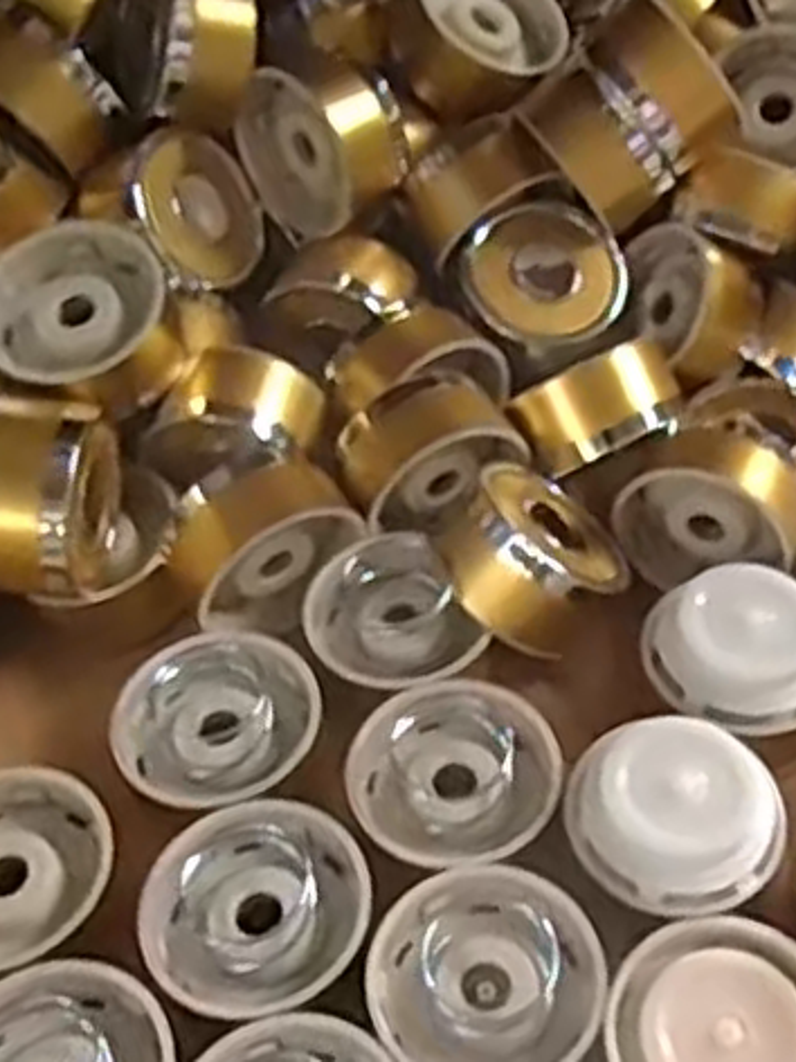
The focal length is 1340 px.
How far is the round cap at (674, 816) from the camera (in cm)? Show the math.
Edge pixels: (563, 816), (786, 816)
Real span ≈ 6.7 cm
Span in the image = 786 - 563 = 223 px
Depth = focal length · real span / span in the image = 1340 · 6.7 / 223 = 40.3 cm
